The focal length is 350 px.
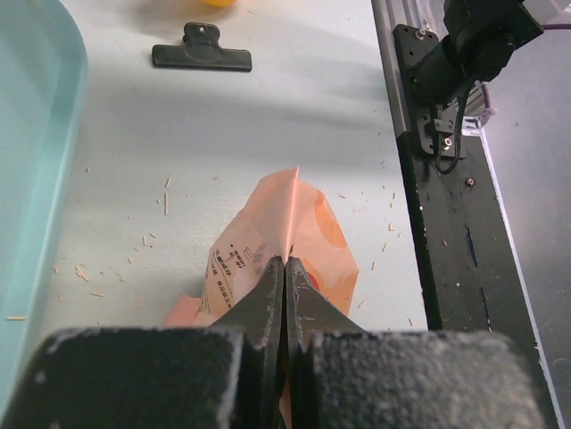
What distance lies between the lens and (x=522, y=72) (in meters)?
0.536

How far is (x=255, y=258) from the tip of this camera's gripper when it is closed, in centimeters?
2.9

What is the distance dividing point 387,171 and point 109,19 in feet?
1.086

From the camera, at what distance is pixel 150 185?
306mm

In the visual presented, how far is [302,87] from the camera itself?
39.6 centimetres

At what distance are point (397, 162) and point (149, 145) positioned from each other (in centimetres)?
26.9

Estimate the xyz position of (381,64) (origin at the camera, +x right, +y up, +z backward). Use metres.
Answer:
(0.121, 0.198, -0.451)

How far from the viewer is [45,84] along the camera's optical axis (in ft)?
0.665

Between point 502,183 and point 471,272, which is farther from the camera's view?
point 502,183

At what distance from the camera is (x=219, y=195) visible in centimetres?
32.4

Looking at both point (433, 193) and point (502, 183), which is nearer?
point (433, 193)

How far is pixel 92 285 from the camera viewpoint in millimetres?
267

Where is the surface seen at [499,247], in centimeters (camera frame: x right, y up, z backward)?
(24.7, -3.5, -40.5)

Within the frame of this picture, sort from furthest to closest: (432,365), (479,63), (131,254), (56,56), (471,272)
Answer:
(471,272)
(479,63)
(131,254)
(56,56)
(432,365)

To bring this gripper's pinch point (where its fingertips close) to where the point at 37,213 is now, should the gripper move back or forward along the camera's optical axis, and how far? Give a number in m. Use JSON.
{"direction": "forward", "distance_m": 0.037}

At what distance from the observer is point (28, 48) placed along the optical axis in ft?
0.623

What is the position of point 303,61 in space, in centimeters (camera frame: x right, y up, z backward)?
(1.8, 18.4, -40.9)

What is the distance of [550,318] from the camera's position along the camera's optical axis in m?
0.396

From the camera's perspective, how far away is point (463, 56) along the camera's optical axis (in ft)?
1.180

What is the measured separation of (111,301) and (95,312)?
1.3 centimetres

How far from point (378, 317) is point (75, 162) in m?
0.306

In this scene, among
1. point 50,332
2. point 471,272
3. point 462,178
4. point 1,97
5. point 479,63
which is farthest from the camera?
point 462,178

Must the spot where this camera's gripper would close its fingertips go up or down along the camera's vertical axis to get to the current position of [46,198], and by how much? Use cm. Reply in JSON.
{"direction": "up", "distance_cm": 2.8}

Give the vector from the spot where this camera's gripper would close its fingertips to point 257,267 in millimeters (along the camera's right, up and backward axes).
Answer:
(-13, -7, -21)

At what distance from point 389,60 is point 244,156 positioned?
0.838 ft

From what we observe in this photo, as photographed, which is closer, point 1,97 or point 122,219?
point 1,97

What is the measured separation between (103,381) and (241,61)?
1.271 ft
